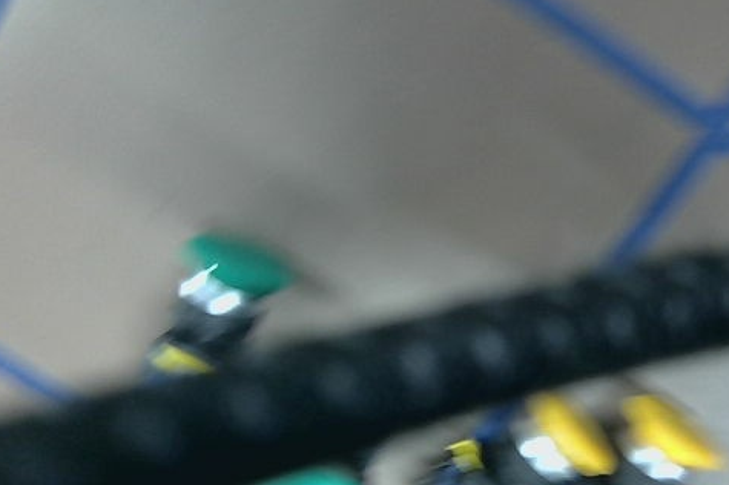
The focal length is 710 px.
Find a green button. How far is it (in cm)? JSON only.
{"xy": [241, 264], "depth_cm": 24.1}
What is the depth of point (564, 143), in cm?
26.3
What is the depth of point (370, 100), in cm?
26.1
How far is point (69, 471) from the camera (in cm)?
18.0
